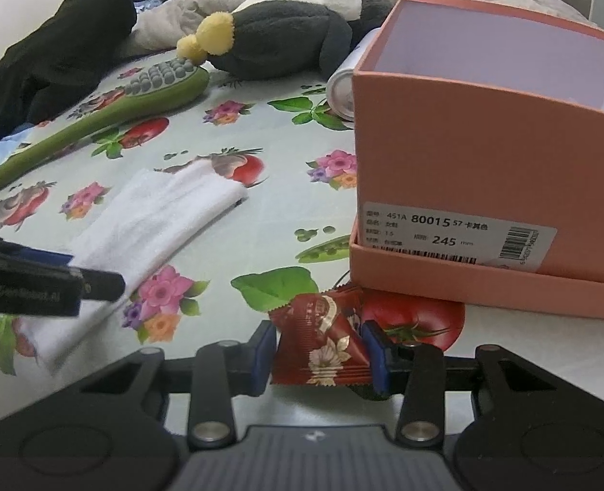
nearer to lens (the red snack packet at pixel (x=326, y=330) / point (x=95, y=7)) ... the red snack packet at pixel (x=326, y=330)
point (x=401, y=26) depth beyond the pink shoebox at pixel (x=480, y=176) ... 222 mm
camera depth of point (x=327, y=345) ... 140 mm
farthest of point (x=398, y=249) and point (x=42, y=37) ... point (x=42, y=37)
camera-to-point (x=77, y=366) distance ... 180 mm
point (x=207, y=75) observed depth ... 417 mm
